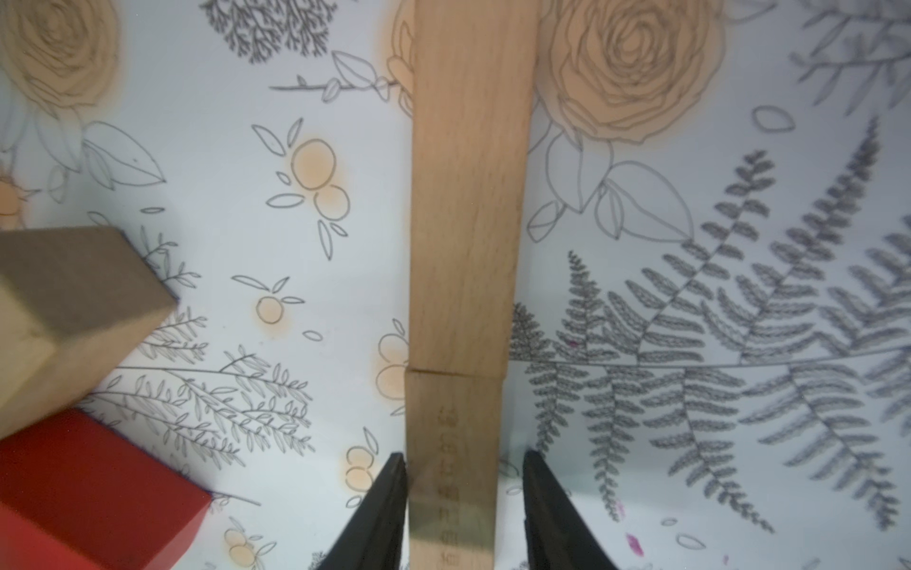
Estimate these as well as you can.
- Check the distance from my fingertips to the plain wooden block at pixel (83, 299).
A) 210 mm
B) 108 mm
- B) 108 mm
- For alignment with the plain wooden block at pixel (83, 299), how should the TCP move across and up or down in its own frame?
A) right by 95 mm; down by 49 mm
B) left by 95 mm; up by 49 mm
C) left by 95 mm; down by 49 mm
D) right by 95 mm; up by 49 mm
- B) left by 95 mm; up by 49 mm
